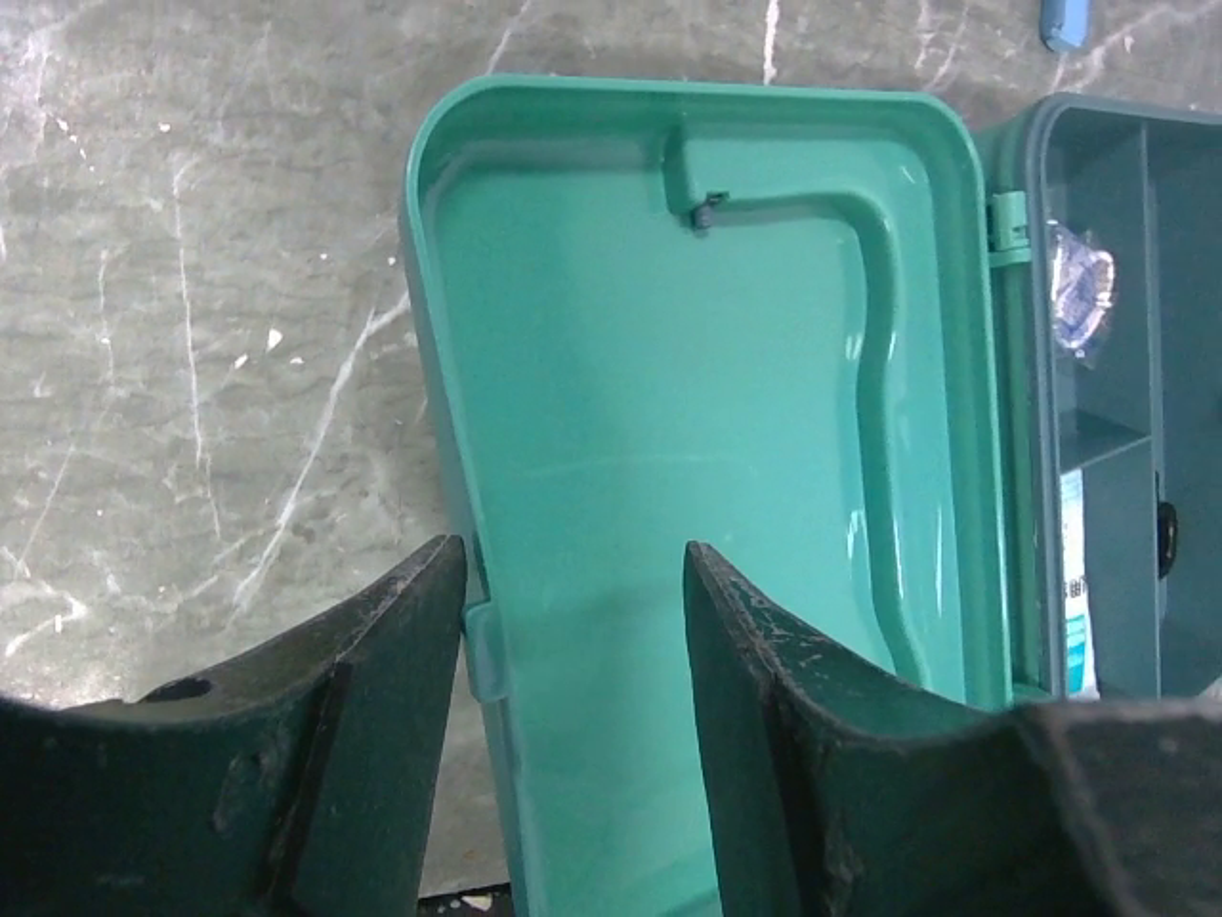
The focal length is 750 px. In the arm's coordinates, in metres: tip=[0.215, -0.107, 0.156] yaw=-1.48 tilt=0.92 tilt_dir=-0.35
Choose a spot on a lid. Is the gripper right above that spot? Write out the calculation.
Lid: at (669, 478)
Spot straight below the gripper: (597, 551)
Error right in the picture ≈ 0.016 m
Error up in the picture ≈ 0.015 m
Picture right, in the arm's axes = (cos(yaw), sin(yaw)) = (cos(-1.48), sin(-1.48)) = (0.091, -0.996)
Picture up, in the arm's axes = (-sin(yaw), cos(yaw)) = (0.996, 0.091)
Move = error right · picture right + error up · picture up = 0.016 · (0.091, -0.996) + 0.015 · (0.996, 0.091) = (0.016, -0.015) m
New position = tip + move = (0.215, -0.107) + (0.016, -0.015) = (0.231, -0.122) m
Distance to move = √(0.016² + (-0.015)²) = 0.022 m
Lined up (within 0.02 m)? 0.022 ≥ 0.02, so no
